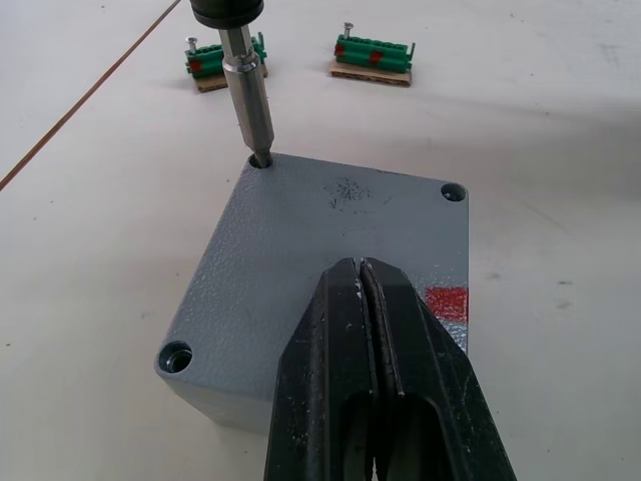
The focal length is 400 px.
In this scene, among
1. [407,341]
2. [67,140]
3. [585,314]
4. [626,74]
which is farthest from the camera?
[626,74]

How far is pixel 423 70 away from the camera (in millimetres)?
257

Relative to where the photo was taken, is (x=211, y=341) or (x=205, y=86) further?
(x=205, y=86)

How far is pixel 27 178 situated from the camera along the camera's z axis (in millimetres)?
193

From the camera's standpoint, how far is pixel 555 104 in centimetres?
24.3

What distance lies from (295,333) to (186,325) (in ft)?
0.119

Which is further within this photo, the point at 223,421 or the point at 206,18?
the point at 223,421

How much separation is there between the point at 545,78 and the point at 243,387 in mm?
274

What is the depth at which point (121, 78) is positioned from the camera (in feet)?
0.791

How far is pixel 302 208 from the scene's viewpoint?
0.120 meters

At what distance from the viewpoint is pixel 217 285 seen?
0.104m

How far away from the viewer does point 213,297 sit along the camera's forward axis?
102 mm

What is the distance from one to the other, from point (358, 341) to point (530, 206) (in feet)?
0.534

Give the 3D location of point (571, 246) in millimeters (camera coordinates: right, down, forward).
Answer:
(115, 3, 180)

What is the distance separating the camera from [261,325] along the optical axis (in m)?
0.098

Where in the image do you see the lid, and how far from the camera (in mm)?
(341,252), 112 mm

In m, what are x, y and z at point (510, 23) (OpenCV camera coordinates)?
(0.144, -0.164, 0.299)

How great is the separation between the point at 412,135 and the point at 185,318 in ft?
0.548
